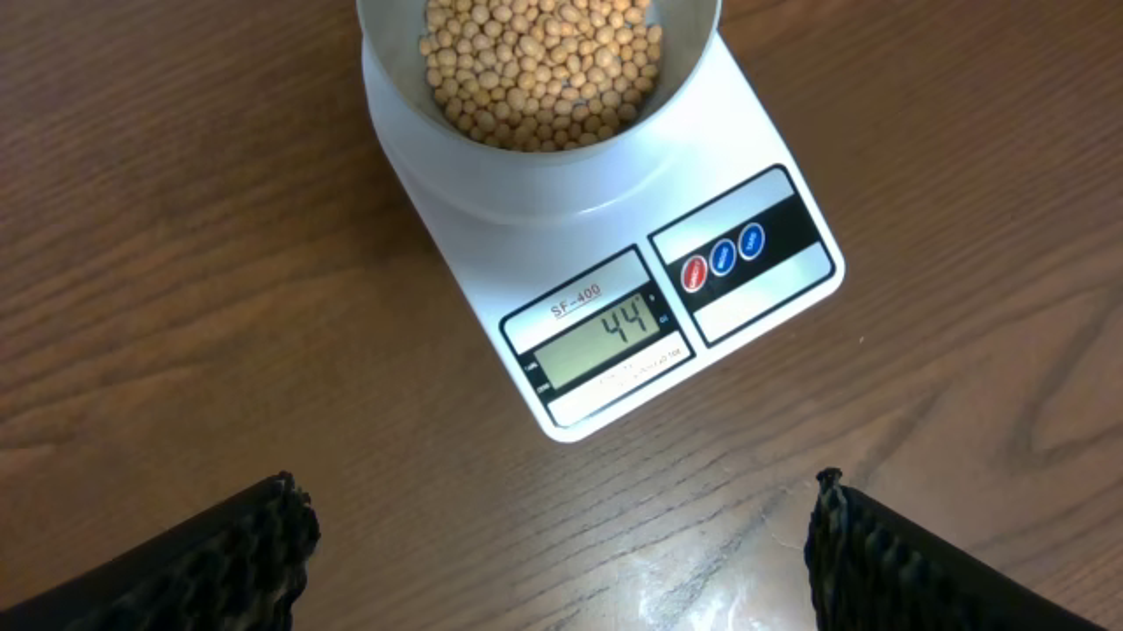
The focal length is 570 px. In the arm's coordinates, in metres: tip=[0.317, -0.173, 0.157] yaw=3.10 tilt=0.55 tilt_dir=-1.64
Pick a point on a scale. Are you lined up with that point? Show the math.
Scale: pixel (622, 290)
Going straight down, the gripper lands at: (556, 428)
Offset right in the picture ≈ 0.027 m
Offset up in the picture ≈ 0.059 m
Picture right, in the arm's axes = (cos(yaw), sin(yaw)) = (cos(3.10), sin(3.10)) = (-0.999, 0.042)
Picture up, in the arm's axes = (-sin(yaw), cos(yaw)) = (-0.042, -0.999)
Move = offset right × picture right + offset up × picture up = 0.027 × (-0.999, 0.042) + 0.059 × (-0.042, -0.999) = (-0.029, -0.058) m
Goal = tip + move = (0.317, -0.173) + (-0.029, -0.058) = (0.288, -0.231) m
Distance to move = √((-0.029)² + (-0.058)²) = 0.065 m
Lined up (within 0.02 m)? 0.065 ≥ 0.02, so no
